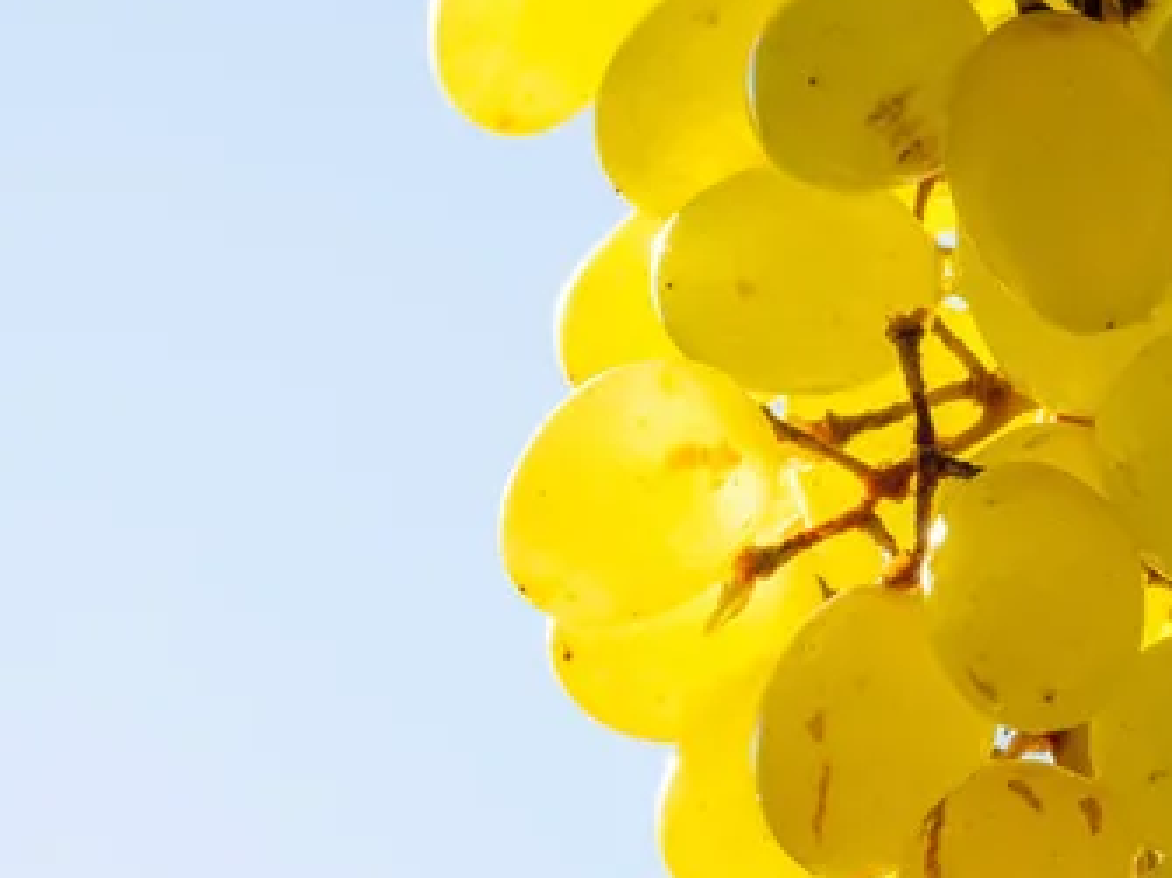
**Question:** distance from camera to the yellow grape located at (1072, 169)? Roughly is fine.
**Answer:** about 27 cm

